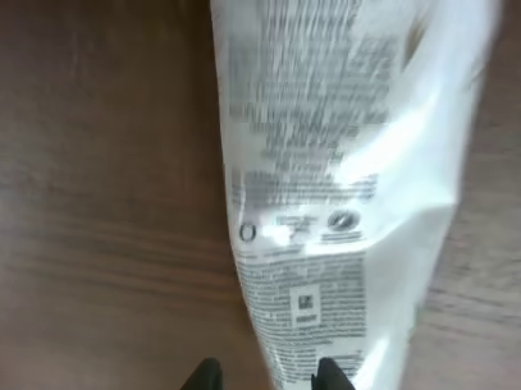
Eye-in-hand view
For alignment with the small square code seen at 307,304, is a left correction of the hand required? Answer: No
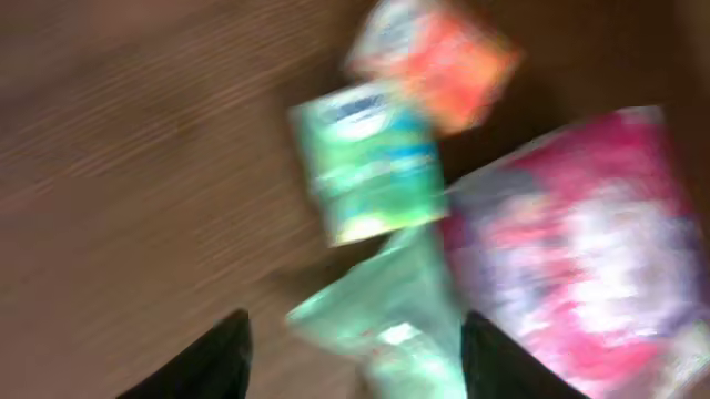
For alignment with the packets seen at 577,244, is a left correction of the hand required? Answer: No
